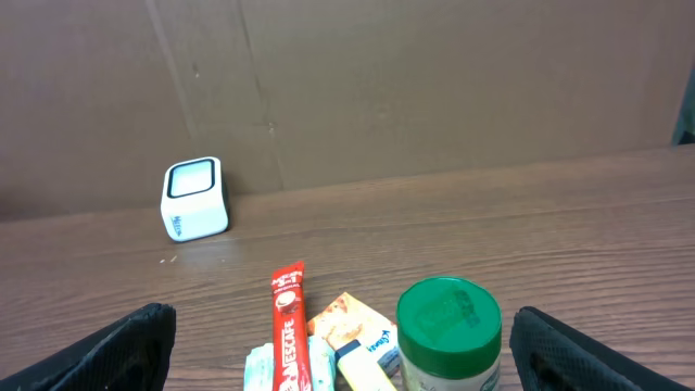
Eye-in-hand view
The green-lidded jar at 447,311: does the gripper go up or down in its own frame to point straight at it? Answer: Down
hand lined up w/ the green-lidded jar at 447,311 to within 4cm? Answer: Nope
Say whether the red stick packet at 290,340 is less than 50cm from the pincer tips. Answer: Yep
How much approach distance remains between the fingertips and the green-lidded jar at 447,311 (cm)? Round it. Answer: 10cm
